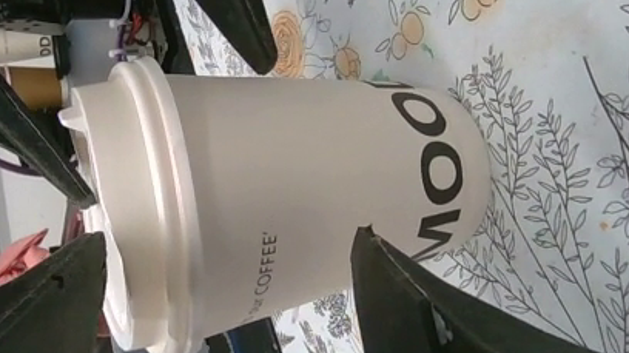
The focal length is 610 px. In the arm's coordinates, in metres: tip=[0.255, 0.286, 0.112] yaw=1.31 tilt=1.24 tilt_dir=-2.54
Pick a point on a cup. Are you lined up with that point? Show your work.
Cup: pixel (236, 184)
Going straight down, the gripper lands at: (229, 244)
Offset right in the image ≈ -0.004 m
Offset up in the image ≈ 0.014 m
Image right, in the arm's axes = (cos(yaw), sin(yaw)) = (cos(1.31), sin(1.31)) = (0.258, 0.966)
Image up, in the arm's axes = (-sin(yaw), cos(yaw)) = (-0.966, 0.258)
Move = offset right * image right + offset up * image up = -0.004 * (0.258, 0.966) + 0.014 * (-0.966, 0.258) = (-0.015, 0.000) m
New position = tip + move = (0.255, 0.286) + (-0.015, 0.000) = (0.240, 0.286) m
Distance to move = sqrt((-0.015)^2 + 0.000^2) = 0.015 m
Lined up (within 0.02 m)? 0.015 < 0.02, so yes
